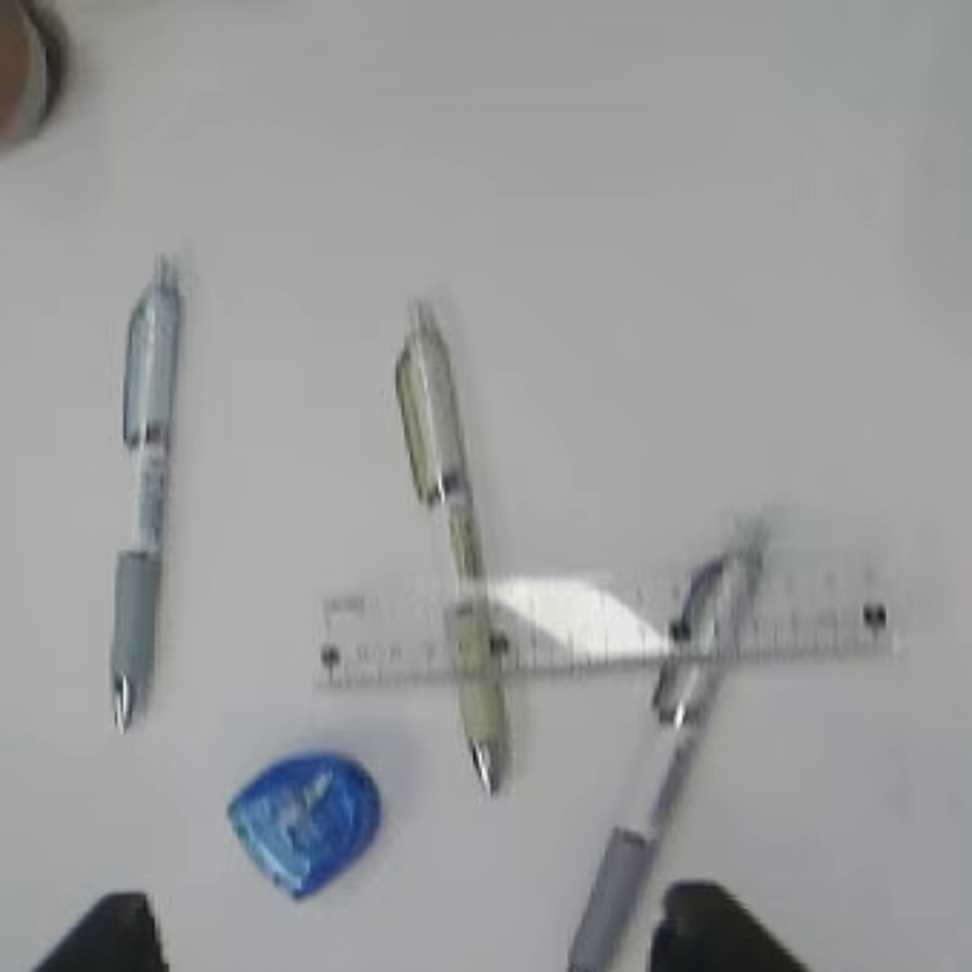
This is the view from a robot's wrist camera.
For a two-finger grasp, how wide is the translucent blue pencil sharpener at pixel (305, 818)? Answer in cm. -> 4.1
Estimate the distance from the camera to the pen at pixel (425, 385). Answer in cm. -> 40.6
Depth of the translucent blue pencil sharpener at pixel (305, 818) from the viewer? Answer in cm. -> 40.3
